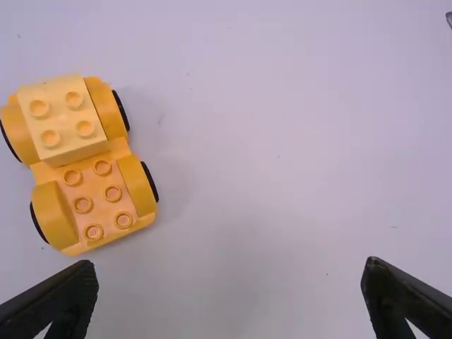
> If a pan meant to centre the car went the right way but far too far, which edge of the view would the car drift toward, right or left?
Right.
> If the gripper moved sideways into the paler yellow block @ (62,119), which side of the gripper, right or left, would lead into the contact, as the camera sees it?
Left.
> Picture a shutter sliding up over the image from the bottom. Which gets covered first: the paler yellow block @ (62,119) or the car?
The car.
